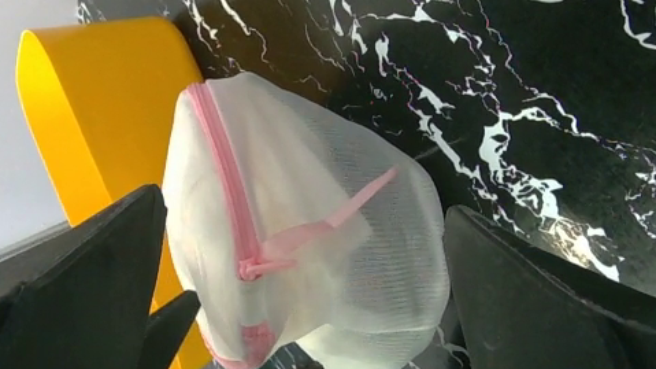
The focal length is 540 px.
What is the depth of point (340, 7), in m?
0.30
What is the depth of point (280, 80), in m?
0.38
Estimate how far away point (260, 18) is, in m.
0.37
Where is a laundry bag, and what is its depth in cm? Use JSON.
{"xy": [304, 225], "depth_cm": 24.4}
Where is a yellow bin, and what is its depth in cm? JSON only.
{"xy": [100, 85], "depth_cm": 39.9}
